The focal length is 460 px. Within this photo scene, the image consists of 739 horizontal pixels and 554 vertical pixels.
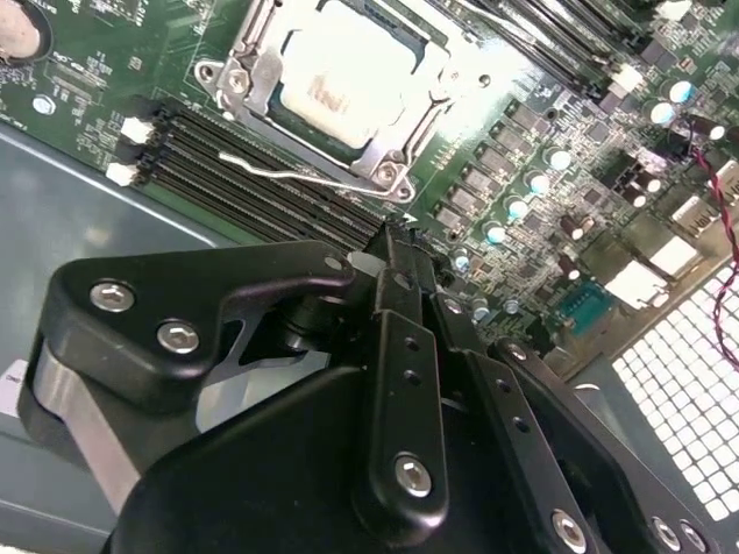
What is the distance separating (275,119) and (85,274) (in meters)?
0.13

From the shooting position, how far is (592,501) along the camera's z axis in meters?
0.09

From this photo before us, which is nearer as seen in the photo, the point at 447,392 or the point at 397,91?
the point at 447,392

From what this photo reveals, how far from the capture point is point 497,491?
73mm

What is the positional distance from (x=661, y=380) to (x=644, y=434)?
2.3 cm

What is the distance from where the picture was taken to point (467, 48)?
0.569ft

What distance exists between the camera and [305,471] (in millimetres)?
64

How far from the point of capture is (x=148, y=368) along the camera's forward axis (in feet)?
0.21

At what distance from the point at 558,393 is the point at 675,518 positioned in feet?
0.10

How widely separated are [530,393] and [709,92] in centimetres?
16.1

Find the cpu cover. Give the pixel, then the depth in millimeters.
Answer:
[260, 78], 174 millimeters

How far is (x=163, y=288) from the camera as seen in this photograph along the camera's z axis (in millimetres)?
77

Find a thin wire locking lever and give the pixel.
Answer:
[288, 175]

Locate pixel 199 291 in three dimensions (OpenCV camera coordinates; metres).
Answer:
(-0.030, 0.003, 0.081)

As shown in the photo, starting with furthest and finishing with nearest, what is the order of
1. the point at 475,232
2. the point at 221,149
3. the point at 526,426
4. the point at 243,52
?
the point at 475,232
the point at 221,149
the point at 243,52
the point at 526,426

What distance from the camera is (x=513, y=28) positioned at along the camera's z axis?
0.17 metres

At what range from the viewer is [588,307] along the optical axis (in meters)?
0.23

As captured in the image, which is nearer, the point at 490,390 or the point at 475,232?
the point at 490,390

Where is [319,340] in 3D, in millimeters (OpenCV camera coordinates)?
(-12, 15, 110)
